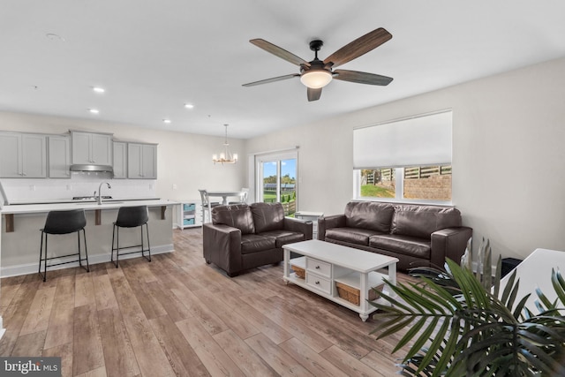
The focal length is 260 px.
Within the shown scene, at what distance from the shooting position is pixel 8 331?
2.20 metres

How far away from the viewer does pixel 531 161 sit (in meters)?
3.21

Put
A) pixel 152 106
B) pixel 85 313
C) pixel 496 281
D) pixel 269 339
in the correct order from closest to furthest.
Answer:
pixel 496 281
pixel 269 339
pixel 85 313
pixel 152 106

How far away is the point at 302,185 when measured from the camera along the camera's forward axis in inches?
252

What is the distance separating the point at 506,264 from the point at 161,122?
6.70 m

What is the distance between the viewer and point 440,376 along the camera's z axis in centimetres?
64

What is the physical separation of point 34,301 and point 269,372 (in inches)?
107

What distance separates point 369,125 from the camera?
195 inches

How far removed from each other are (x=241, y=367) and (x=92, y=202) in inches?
216

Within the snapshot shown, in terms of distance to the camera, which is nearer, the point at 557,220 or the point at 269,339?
the point at 269,339

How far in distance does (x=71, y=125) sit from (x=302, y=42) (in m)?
5.77

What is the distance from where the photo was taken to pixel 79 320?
241 centimetres

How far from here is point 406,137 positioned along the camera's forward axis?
4457mm

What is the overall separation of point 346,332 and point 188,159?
6439mm

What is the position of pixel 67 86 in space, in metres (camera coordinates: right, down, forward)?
(-3.17, -1.50, 3.86)

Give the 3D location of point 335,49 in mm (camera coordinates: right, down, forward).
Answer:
(567, -1481, 2773)

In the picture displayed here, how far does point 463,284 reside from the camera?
675 millimetres

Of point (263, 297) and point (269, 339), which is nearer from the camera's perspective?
point (269, 339)

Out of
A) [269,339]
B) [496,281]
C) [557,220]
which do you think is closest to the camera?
[496,281]

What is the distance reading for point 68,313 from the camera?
8.26 feet

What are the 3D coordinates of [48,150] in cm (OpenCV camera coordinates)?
(-481, -78, 537)

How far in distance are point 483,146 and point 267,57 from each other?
3140 mm

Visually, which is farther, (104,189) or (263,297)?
(104,189)
